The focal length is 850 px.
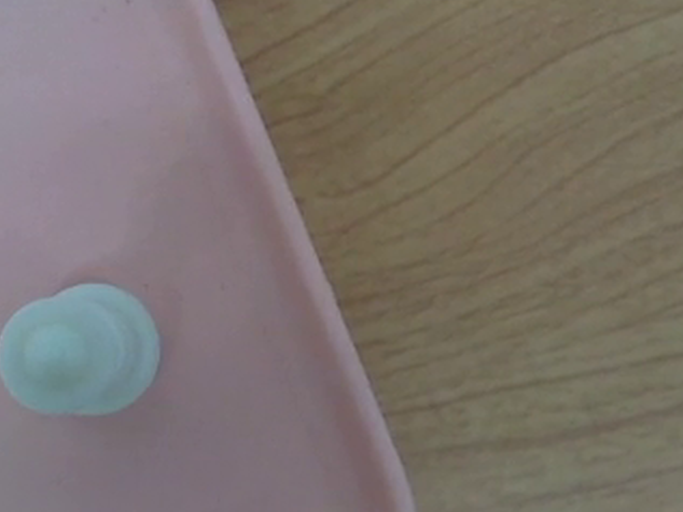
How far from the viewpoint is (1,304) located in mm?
121

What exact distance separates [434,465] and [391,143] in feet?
0.166

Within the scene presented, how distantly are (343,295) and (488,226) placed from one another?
0.082 feet

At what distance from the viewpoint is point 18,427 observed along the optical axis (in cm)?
11.9

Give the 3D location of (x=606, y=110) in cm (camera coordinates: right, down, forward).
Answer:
(4.1, -2.3, 14.1)

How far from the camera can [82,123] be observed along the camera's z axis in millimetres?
125

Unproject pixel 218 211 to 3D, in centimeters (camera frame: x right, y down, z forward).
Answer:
(-1.9, -0.7, 12.7)

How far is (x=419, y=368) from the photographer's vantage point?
13.3 centimetres

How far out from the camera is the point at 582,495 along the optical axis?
0.442ft

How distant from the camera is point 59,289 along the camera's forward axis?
0.123 meters

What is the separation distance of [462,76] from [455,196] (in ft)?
0.062

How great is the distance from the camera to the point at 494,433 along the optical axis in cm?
13.4

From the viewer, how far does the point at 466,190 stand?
0.448 ft

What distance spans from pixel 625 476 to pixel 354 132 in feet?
0.224

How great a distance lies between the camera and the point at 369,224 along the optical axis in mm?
134

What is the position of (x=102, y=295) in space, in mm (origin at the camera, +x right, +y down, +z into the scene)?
(-35, 6, 120)

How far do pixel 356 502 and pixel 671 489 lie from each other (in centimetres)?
5.0

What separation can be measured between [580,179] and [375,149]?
0.033m
